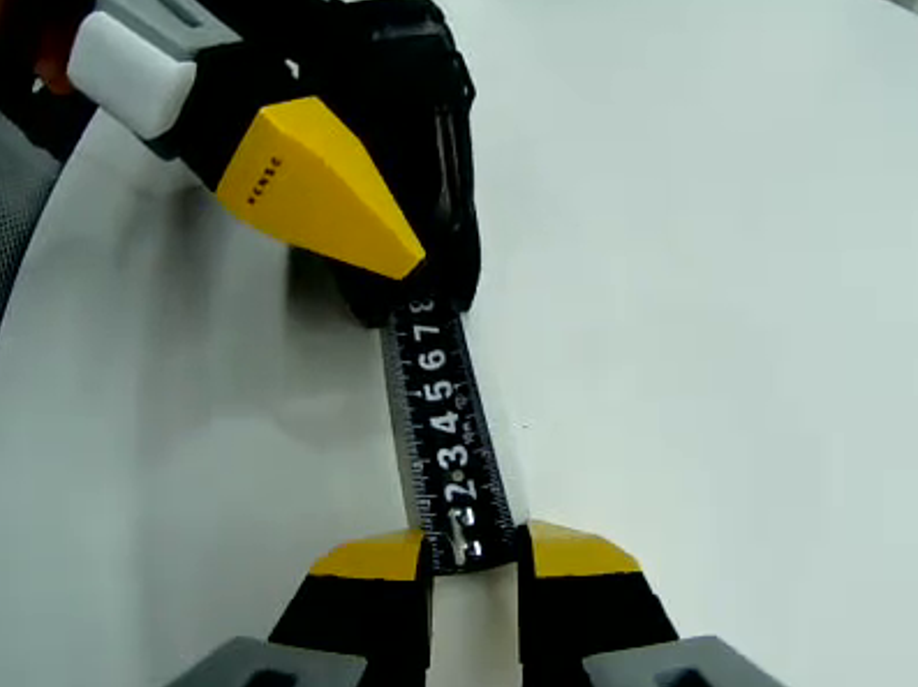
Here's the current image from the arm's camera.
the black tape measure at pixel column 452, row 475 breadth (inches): 1
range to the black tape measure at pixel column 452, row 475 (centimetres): 12
